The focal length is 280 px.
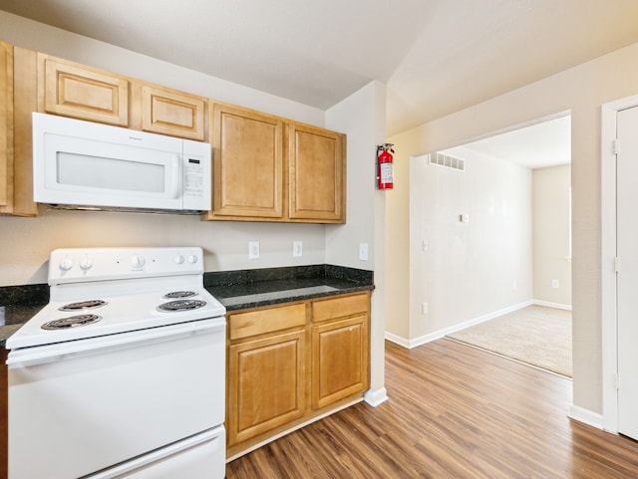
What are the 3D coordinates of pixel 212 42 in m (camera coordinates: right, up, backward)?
(-0.66, 1.23, -1.74)

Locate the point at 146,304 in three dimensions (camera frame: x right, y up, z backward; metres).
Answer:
(-0.91, -0.34, -1.47)

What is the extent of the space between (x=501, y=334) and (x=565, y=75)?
9.99 feet

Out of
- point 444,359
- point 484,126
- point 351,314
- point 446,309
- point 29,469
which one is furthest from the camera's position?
point 446,309

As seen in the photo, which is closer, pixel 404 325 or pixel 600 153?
pixel 600 153

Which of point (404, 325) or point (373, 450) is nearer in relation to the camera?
point (373, 450)

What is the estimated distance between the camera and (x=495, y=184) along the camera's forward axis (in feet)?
14.8

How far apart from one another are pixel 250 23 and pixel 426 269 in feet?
9.75

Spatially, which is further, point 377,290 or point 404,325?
point 404,325

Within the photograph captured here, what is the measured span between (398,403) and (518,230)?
4.37 m

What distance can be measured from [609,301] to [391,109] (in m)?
2.25

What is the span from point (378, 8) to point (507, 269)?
4.71 meters

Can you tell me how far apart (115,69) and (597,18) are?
2850mm

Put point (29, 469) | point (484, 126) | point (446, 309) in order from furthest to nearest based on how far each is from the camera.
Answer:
1. point (446, 309)
2. point (484, 126)
3. point (29, 469)

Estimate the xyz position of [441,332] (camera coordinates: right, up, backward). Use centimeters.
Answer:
(158, -120, -361)

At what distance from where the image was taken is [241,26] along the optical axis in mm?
1614

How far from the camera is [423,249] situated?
11.2 ft

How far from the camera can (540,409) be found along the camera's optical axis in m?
2.12

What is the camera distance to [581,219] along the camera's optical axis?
198 cm

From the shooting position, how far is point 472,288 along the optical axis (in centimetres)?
407

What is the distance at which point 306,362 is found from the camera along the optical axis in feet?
6.23

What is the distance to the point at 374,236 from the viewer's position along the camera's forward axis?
2.20m

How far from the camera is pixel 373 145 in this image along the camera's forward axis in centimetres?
221
